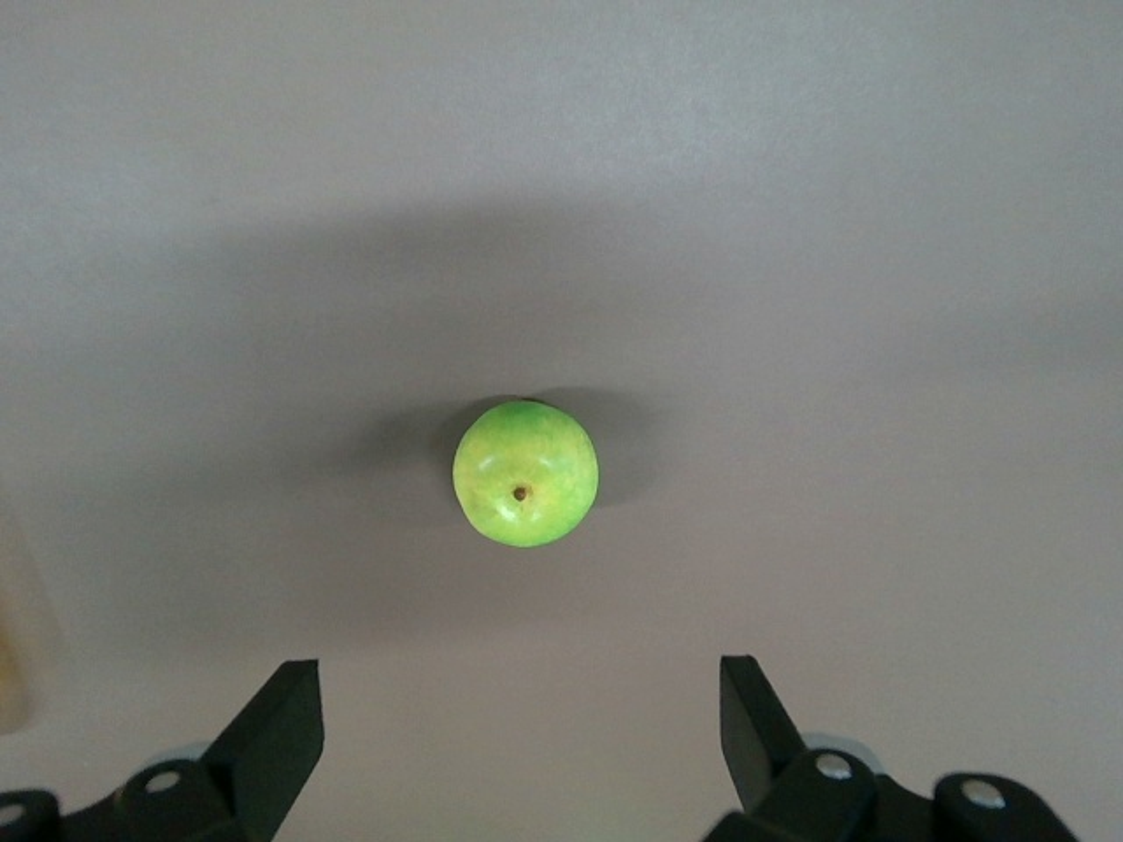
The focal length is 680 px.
Question: Do you know how wide the apple located at (525, 472) is? Use inches. No need to be exact.
Answer: 3 in

